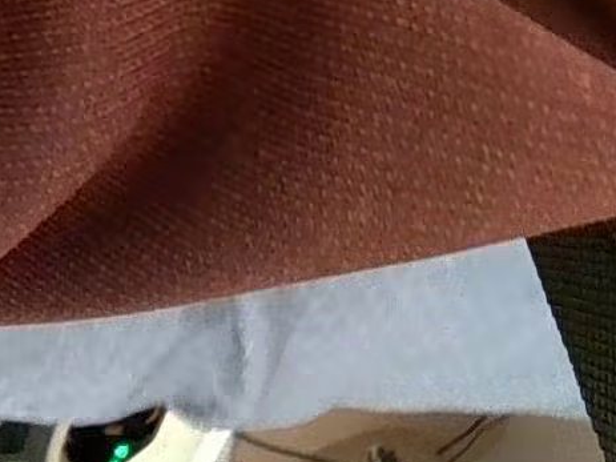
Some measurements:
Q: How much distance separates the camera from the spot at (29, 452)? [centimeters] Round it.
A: 72 centimeters
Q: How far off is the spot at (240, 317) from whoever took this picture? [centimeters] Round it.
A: 23 centimeters
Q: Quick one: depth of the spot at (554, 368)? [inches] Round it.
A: 13 inches
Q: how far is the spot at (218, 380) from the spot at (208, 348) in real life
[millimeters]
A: 16 millimeters
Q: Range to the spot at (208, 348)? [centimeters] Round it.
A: 24 centimeters
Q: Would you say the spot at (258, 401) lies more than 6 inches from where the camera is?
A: yes
